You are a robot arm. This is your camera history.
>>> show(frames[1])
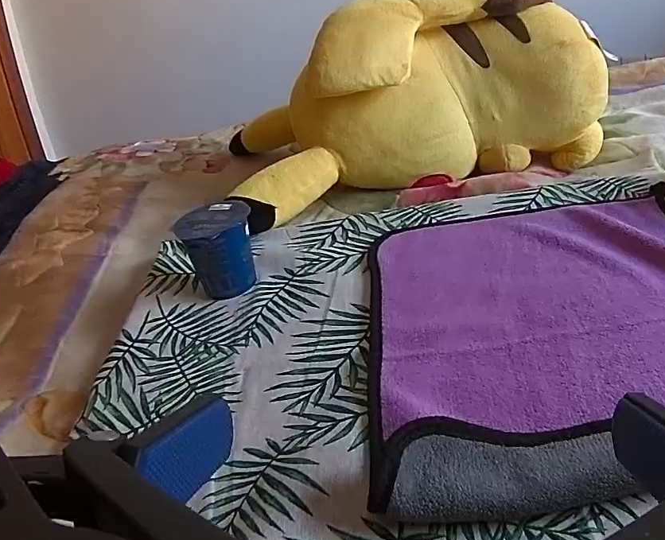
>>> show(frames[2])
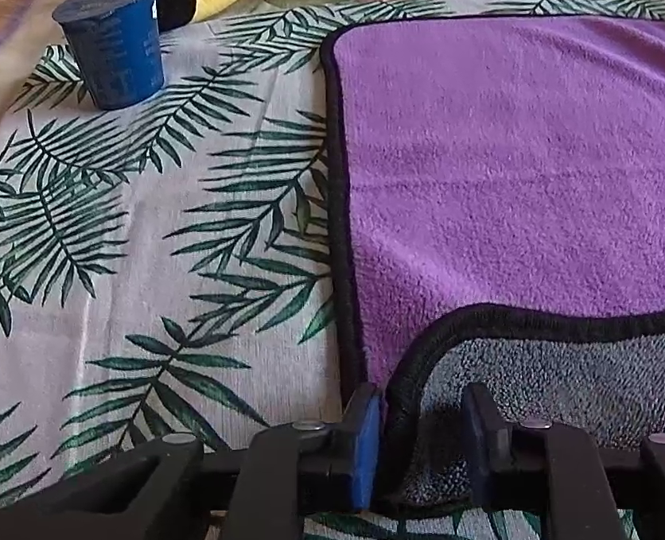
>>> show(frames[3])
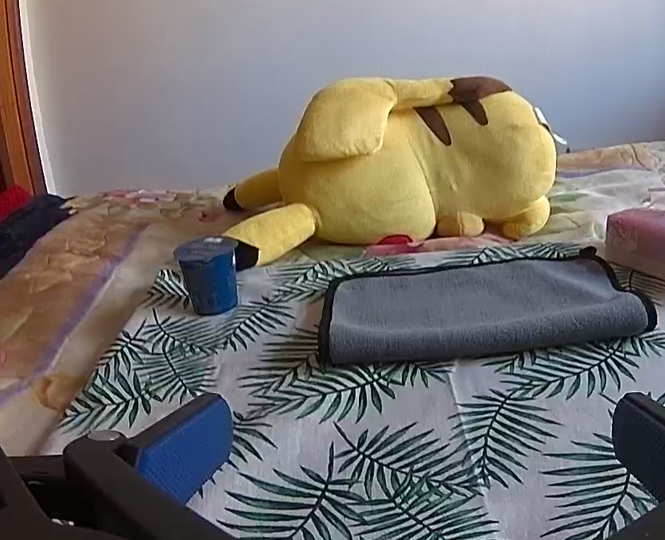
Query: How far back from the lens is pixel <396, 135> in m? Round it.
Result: 0.77
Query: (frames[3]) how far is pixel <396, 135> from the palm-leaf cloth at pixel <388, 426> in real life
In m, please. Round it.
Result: 0.47
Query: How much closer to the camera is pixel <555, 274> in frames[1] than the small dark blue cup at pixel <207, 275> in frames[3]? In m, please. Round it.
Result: 0.16
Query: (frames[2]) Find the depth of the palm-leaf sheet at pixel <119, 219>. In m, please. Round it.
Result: 0.26
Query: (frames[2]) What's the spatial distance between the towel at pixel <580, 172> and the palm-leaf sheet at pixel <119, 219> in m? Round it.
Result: 0.21
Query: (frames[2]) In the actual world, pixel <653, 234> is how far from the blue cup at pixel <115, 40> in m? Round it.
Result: 0.30
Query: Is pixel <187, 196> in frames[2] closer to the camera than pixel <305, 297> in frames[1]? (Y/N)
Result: Y
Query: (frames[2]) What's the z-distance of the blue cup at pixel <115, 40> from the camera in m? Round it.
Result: 0.31
